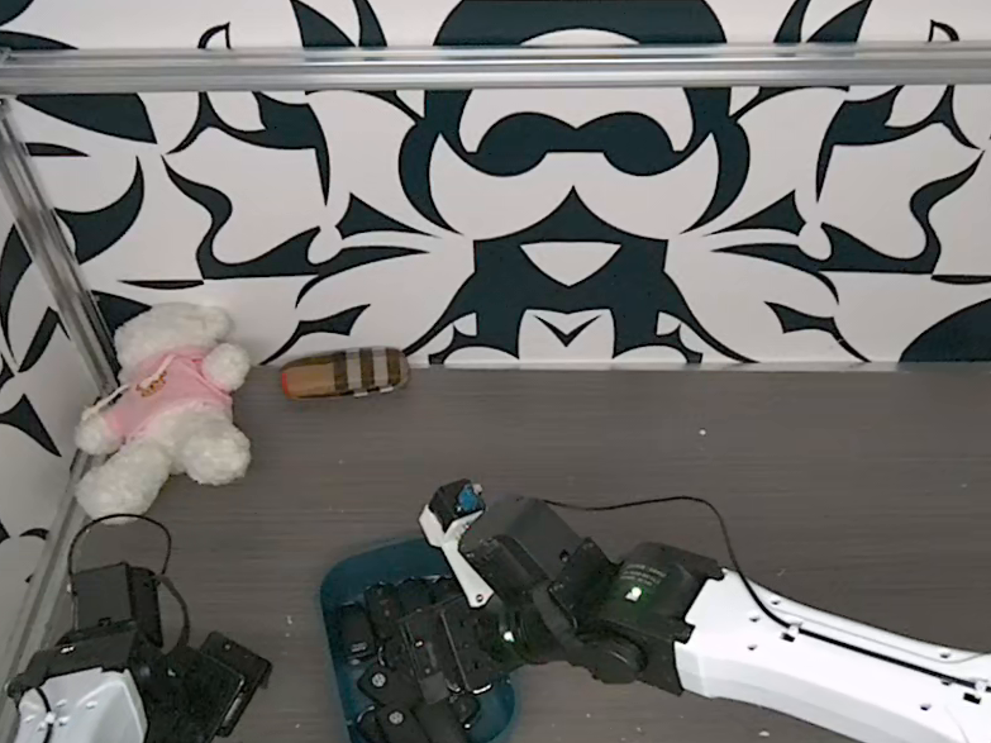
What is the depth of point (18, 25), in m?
0.916
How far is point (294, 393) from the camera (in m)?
1.172
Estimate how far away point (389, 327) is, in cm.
120.7
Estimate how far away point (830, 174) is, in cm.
106.0
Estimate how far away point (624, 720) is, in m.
0.931
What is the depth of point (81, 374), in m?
1.220
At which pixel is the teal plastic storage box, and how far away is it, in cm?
(353, 568), 96.7 cm
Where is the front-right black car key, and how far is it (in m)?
(446, 723), 0.901 m
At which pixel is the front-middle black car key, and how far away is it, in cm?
(358, 633), 96.2 cm
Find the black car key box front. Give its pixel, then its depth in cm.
(386, 734), 89.1 cm
